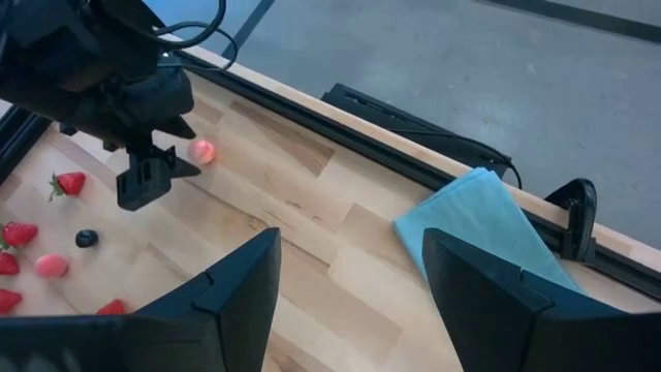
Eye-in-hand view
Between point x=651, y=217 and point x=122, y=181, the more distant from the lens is point x=651, y=217.
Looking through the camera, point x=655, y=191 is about 43 inches away.
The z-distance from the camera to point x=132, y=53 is 10 inches.
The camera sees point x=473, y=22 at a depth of 57 inches.
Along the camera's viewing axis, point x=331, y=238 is 15 inches out.
